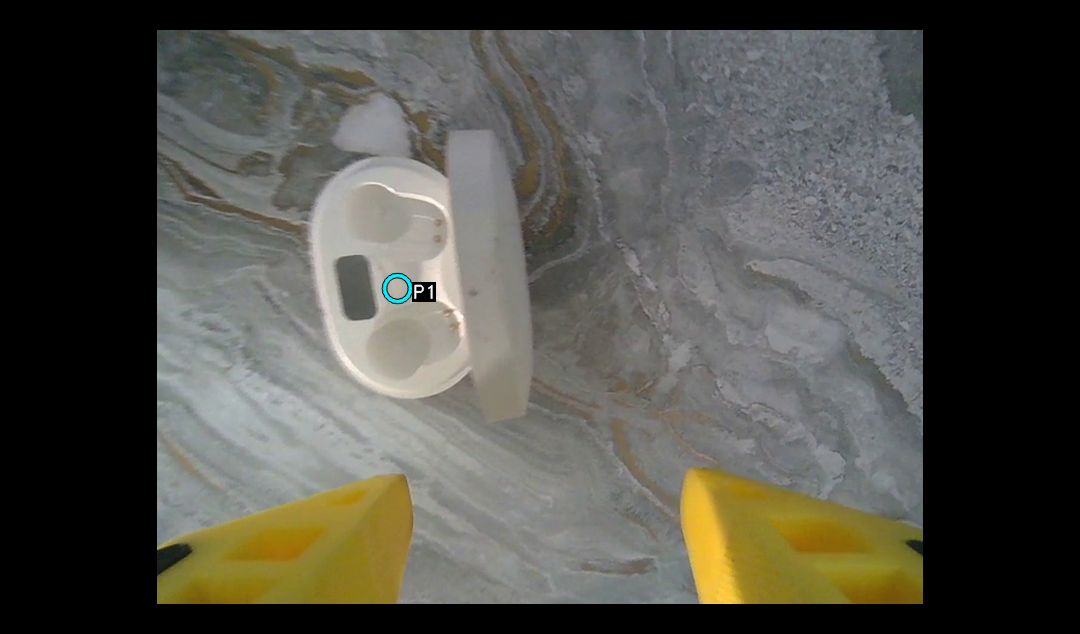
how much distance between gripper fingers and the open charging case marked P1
Roughly 6.0 centimeters.
